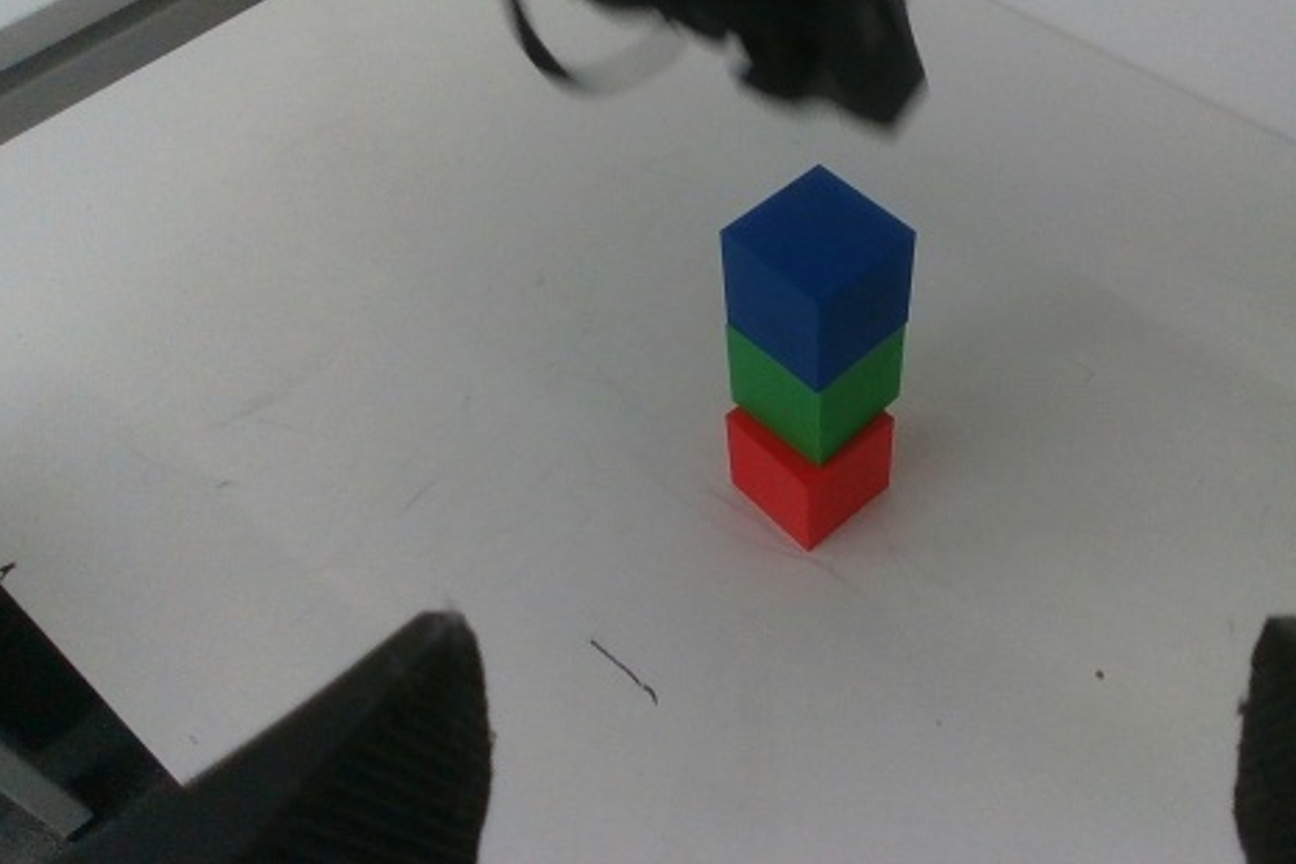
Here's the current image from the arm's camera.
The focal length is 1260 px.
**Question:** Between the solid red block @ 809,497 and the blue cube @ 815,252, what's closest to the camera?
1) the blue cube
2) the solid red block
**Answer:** 1

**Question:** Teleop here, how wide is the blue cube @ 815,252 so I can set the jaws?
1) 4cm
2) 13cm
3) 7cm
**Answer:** 3

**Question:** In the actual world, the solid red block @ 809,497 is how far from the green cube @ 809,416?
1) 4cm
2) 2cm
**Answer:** 1

